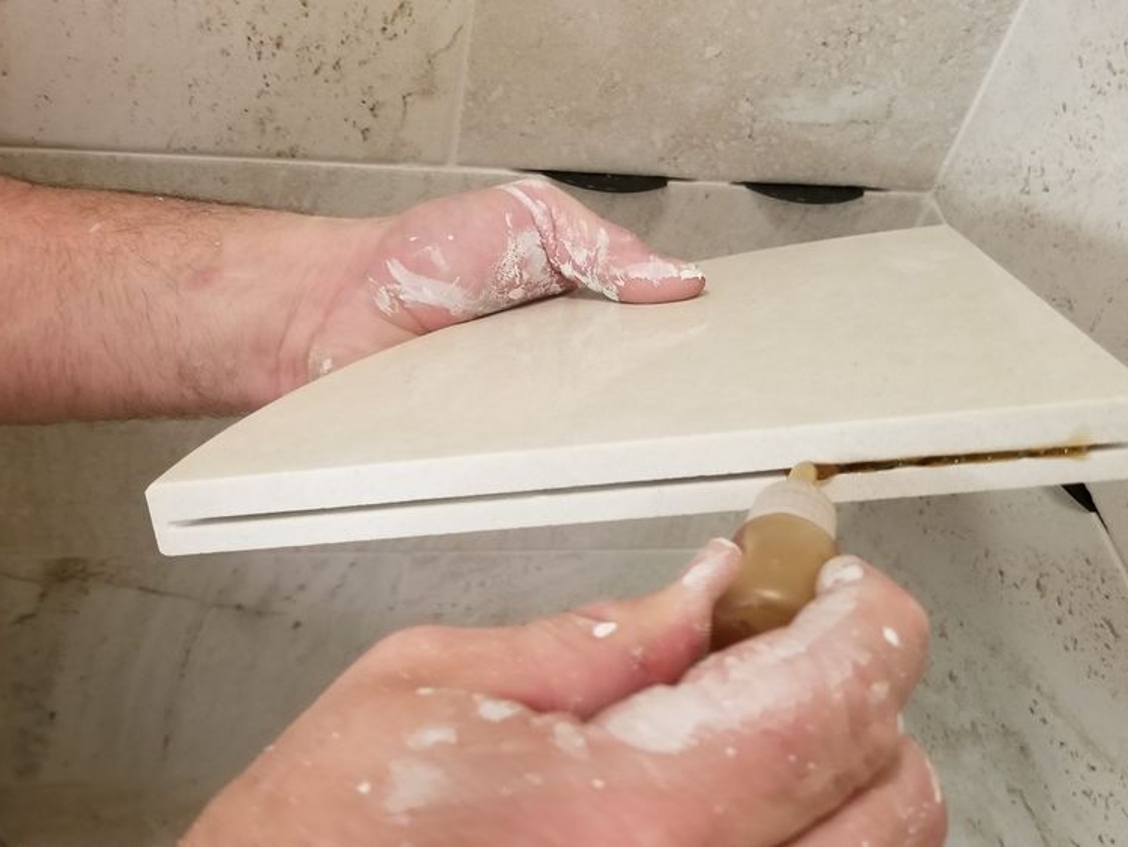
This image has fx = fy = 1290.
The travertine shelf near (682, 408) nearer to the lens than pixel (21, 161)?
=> Yes.
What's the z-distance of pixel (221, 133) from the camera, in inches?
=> I'd say 15.7 in.
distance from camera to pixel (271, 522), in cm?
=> Somewhere near 27.9 cm.
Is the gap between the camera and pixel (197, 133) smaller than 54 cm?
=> Yes.
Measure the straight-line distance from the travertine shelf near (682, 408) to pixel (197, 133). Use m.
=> 0.203 m or so.
